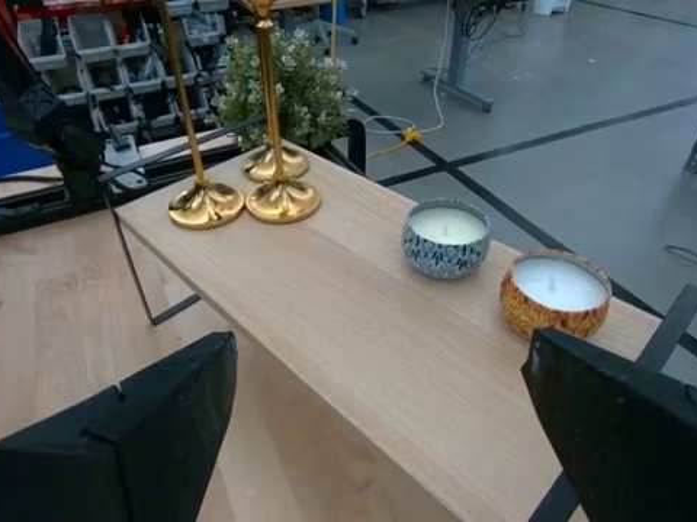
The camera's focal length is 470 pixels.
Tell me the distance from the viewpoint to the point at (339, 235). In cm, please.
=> approx. 39 centimeters
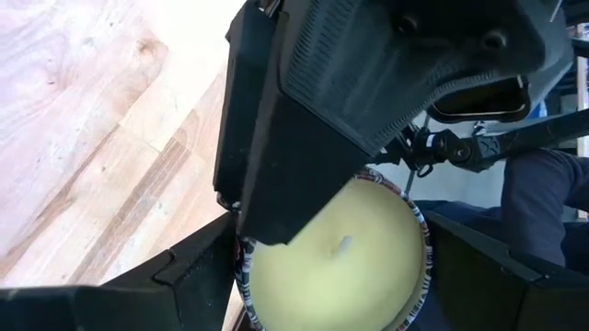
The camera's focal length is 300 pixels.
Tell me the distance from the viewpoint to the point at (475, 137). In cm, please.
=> approx. 56 centimeters
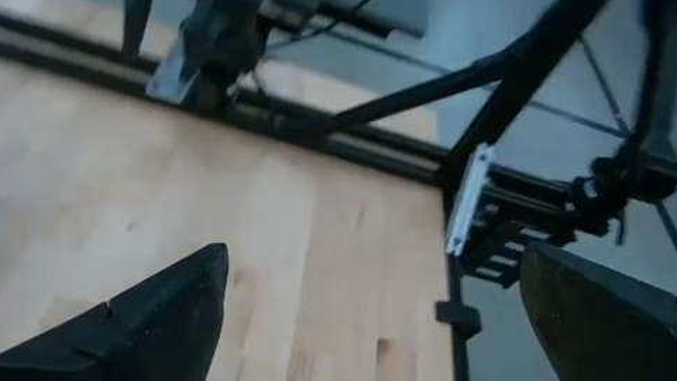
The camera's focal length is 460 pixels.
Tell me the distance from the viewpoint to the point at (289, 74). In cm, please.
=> approx. 73 centimeters
